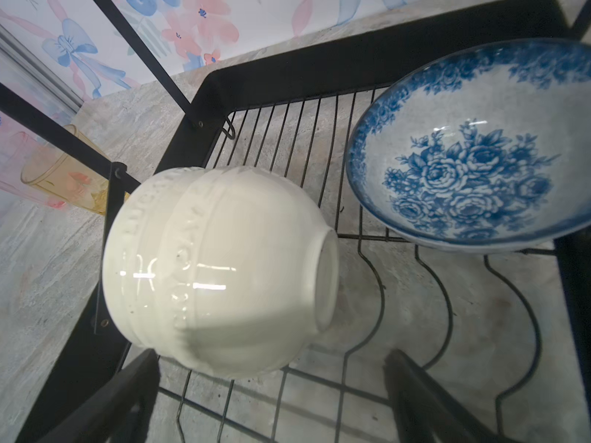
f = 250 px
depth at pixel (212, 98): 272 millimetres
depth at pixel (257, 186): 116 millimetres
depth at pixel (369, 335): 175 millimetres
depth at pixel (350, 167): 152 millimetres
depth at pixel (442, 85): 166 millimetres
depth at pixel (567, 233): 99 millimetres
